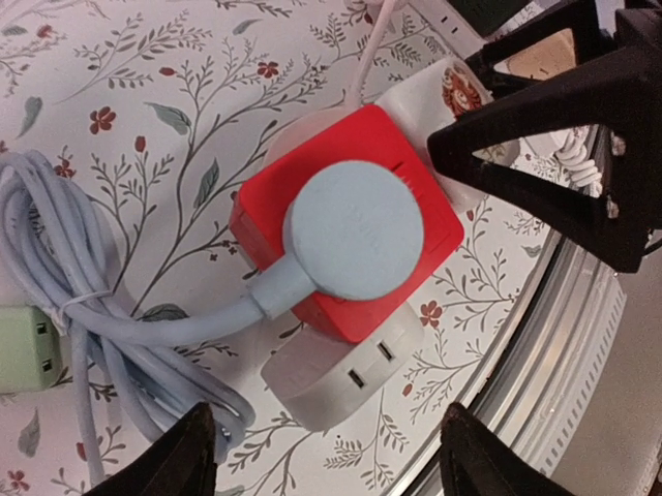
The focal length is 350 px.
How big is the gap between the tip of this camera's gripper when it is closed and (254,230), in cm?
6.1

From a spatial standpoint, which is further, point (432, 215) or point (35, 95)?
point (35, 95)

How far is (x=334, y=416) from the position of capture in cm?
10.0

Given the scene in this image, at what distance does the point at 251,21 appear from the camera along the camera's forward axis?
0.202 metres

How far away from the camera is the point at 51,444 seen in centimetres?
12.5

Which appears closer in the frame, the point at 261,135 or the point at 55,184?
the point at 55,184

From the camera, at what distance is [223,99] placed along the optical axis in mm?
188

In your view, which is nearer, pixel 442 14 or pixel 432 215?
pixel 432 215

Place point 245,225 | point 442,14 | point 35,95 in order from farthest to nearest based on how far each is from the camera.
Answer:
point 442,14 → point 35,95 → point 245,225

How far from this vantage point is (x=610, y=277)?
0.304 metres

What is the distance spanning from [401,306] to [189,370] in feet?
0.276

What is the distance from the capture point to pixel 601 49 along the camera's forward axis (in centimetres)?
11.1

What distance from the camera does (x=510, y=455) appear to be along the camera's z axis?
63 mm

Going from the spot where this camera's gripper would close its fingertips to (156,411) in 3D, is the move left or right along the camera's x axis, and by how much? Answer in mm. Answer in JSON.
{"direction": "left", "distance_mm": 73}

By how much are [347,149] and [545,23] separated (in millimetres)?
118

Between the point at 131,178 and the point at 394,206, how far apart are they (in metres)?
0.143

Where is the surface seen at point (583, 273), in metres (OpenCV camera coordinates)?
(0.252, 0.030, 0.284)

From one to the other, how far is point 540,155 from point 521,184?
236 millimetres

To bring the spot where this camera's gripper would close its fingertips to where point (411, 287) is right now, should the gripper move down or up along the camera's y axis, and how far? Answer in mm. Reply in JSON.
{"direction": "up", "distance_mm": 39}

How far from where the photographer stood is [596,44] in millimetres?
111

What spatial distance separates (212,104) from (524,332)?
0.275 meters

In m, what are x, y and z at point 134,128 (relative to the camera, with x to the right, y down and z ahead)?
(-0.106, -0.063, 0.168)

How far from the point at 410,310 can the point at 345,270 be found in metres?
0.040

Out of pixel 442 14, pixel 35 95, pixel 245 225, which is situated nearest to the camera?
pixel 245 225

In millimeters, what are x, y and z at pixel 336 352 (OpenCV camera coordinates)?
(3, 34, 105)

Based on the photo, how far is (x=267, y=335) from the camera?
0.582ft

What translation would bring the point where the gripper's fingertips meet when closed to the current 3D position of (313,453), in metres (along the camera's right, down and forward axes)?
(-0.008, 0.066, 0.082)
